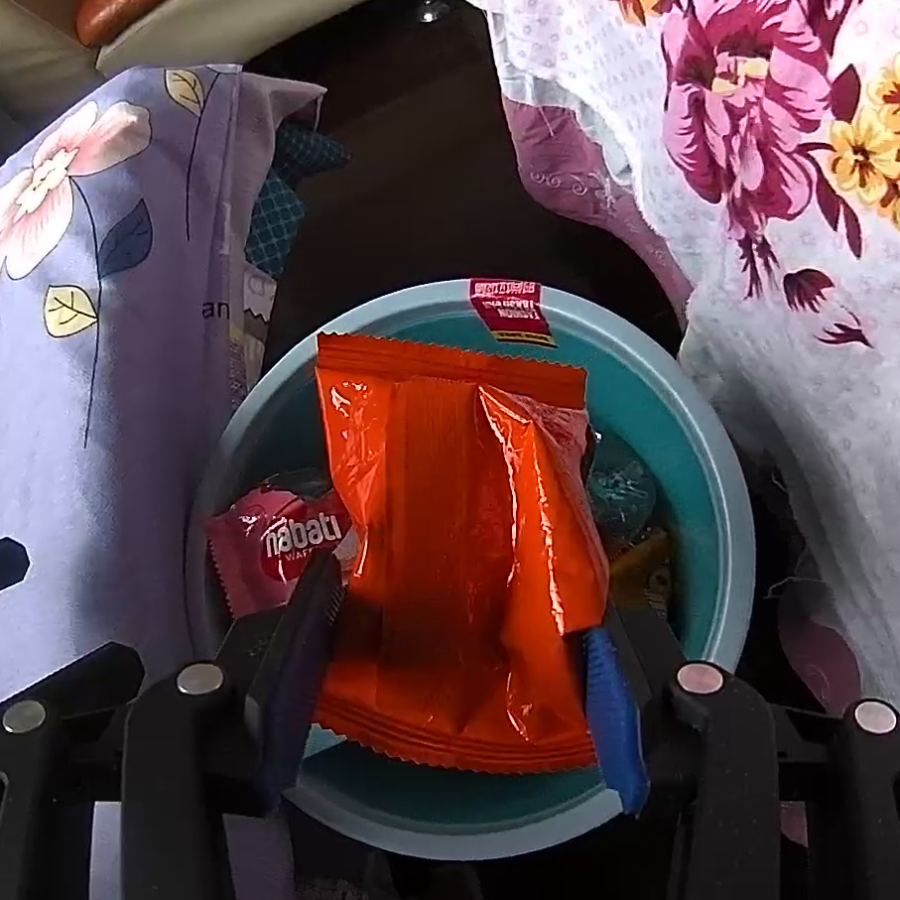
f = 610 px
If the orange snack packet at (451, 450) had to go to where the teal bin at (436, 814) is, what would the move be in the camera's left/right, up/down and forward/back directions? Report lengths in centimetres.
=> left by 0.6 / down by 15.0 / forward by 8.4
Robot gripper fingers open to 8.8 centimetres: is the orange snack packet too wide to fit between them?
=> Nope
